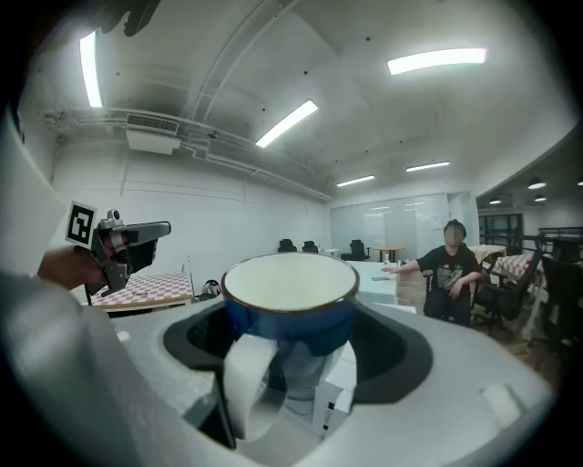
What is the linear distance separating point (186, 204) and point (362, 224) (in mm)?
5824

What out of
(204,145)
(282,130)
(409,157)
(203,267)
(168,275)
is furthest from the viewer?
(409,157)

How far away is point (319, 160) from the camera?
450.4cm

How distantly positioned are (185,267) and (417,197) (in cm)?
701.4

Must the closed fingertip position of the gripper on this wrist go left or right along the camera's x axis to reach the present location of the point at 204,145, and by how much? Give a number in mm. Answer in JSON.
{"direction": "left", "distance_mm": 1722}

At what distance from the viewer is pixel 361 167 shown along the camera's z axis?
4976mm

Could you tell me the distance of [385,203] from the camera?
4535 mm

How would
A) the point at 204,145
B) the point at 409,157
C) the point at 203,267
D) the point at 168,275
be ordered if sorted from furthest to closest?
1. the point at 409,157
2. the point at 203,267
3. the point at 204,145
4. the point at 168,275

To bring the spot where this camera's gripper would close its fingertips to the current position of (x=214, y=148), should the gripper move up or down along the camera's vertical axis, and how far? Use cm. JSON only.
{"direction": "up", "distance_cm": 185.2}

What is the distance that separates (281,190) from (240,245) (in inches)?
90.76

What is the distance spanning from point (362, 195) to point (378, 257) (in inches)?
100.27

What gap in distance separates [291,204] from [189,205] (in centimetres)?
312.9

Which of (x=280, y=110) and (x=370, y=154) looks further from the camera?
(x=370, y=154)

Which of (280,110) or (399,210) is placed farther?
(399,210)

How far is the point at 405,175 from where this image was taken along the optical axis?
390.9cm

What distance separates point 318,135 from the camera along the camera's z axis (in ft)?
10.541

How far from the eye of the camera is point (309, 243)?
4064 millimetres

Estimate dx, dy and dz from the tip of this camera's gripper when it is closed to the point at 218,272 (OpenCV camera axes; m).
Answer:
(-1.690, 0.903, 2.835)

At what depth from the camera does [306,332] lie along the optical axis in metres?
0.071

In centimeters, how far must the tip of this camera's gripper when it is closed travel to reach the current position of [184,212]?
331.6

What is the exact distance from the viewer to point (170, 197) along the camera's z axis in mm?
2286

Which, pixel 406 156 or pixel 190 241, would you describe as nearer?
pixel 190 241

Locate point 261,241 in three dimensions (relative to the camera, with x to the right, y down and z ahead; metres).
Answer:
(-0.819, 0.279, 3.866)

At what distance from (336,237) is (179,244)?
5.728 metres

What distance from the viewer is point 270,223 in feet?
13.445

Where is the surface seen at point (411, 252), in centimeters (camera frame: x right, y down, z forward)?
(423.7, 72.8, 389.8)

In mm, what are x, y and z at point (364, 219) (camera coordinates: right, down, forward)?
(2988, -488, 5143)
